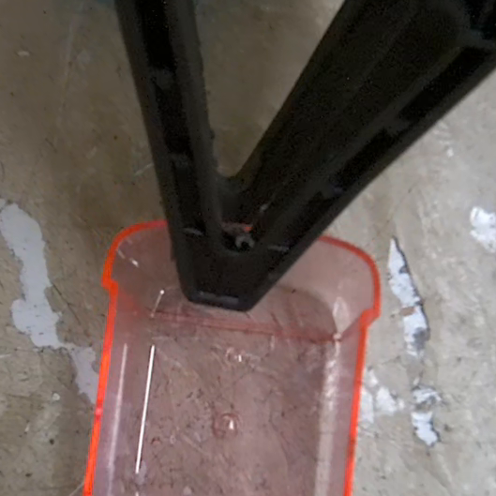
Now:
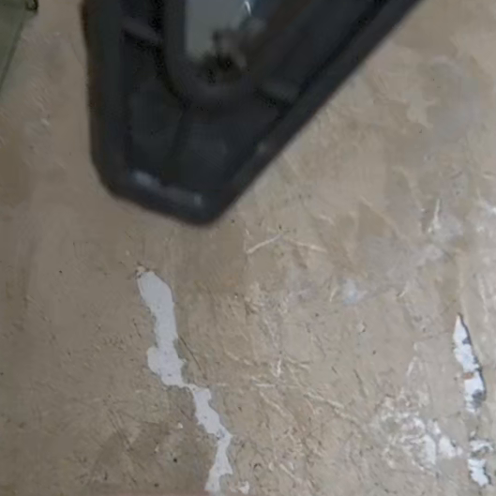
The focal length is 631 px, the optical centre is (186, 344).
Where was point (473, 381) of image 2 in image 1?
[413, 317]
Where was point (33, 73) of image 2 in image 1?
out of view
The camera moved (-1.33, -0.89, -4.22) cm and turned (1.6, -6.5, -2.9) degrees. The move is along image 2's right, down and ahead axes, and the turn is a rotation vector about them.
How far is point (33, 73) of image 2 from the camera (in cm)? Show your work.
In image 1: out of view, so can't triangulate
Estimated depth ≈ 24.8 cm
